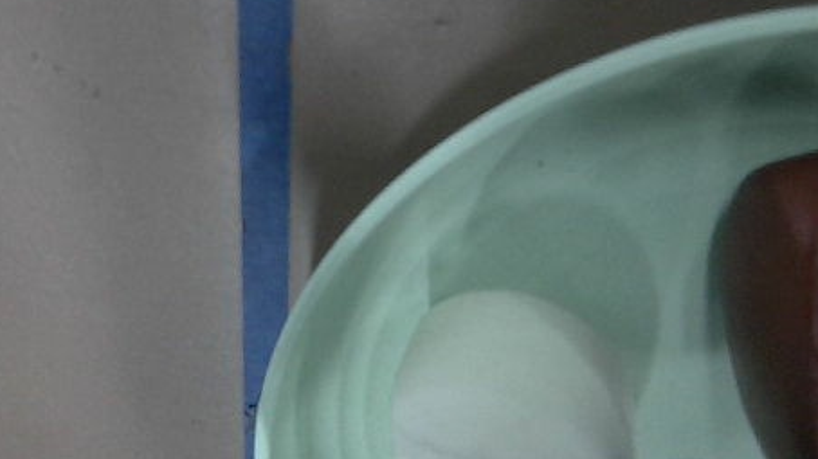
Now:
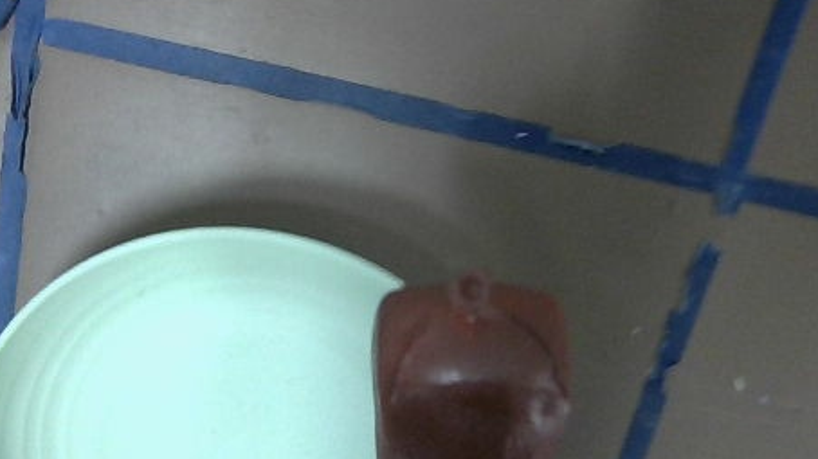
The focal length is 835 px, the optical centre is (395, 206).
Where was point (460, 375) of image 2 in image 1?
moved
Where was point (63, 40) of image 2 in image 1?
out of view
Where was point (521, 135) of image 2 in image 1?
out of view
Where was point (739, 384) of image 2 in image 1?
out of view
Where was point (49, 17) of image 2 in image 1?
out of view
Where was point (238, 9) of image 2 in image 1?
out of view
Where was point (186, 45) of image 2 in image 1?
out of view
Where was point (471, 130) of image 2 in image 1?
out of view
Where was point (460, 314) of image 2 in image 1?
moved
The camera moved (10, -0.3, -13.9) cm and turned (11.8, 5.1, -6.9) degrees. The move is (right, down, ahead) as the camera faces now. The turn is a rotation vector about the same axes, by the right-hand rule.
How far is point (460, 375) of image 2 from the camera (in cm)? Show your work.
Same point in image 1: it moved, so can't triangulate
Estimated depth: about 13.9 cm
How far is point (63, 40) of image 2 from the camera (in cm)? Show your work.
Same point in image 1: out of view, so can't triangulate
Estimated depth: about 27.6 cm
